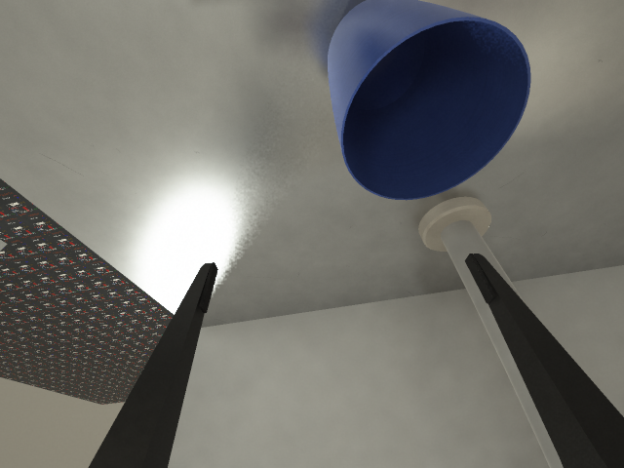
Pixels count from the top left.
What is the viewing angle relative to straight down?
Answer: 47°.
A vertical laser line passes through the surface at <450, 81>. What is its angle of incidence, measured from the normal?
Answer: 87°.
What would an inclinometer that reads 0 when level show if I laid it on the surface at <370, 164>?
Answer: 89°.
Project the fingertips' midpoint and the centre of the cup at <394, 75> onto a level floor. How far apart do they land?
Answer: 2 inches.
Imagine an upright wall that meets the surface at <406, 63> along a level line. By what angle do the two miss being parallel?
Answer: 90°.
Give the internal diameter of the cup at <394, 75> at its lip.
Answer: 3 inches.
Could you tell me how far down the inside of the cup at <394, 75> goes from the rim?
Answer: 5 inches.
